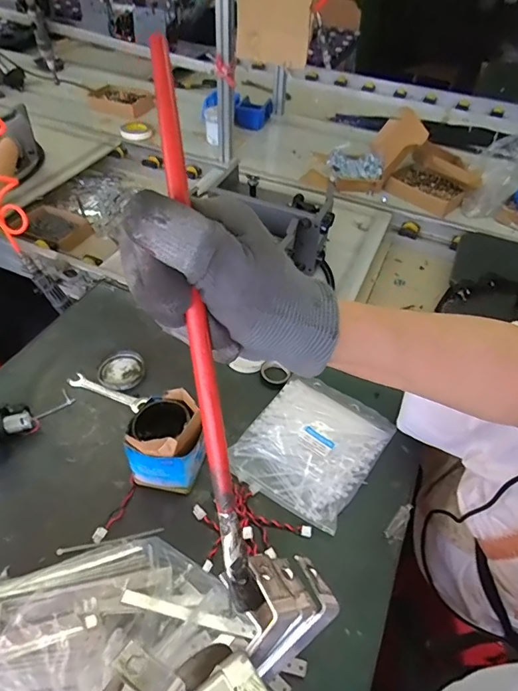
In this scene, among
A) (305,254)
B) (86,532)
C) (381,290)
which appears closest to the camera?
(86,532)

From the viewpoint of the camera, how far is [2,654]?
0.47 metres

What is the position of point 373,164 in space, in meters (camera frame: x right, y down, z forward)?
(0.363, -0.574, 1.406)

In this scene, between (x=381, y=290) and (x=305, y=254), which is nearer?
(x=305, y=254)

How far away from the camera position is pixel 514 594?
0.62 metres

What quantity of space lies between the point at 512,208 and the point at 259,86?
5.199ft

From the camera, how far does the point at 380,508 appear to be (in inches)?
27.11

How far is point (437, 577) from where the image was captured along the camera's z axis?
0.76m

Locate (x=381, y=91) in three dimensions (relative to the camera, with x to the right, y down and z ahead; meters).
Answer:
(0.613, -1.270, 2.217)

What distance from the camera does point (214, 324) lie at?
0.685 feet

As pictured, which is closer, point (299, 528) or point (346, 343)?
point (346, 343)

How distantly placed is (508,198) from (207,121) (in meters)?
1.01

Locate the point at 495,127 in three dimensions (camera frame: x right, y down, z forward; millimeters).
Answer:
(1124, -1038, 2110)

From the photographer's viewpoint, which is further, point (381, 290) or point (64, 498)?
point (381, 290)

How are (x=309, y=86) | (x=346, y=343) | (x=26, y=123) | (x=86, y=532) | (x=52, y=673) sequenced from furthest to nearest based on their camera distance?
(x=309, y=86)
(x=26, y=123)
(x=86, y=532)
(x=52, y=673)
(x=346, y=343)

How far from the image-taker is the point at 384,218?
1.33m

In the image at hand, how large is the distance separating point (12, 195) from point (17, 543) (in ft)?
4.02

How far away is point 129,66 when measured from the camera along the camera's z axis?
197.6cm

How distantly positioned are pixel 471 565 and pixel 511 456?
9.86 inches

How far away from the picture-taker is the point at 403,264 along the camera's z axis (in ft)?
4.19

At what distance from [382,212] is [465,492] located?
3.048 feet

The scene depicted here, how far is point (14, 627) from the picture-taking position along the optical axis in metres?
0.49

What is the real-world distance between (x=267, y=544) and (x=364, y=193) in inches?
43.56
